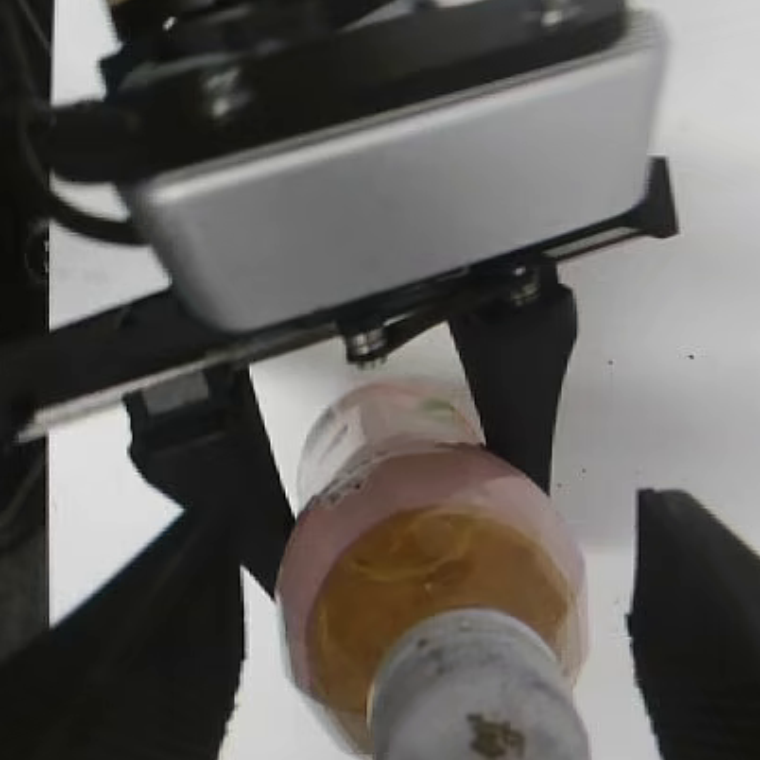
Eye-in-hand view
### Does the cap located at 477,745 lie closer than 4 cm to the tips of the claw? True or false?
true

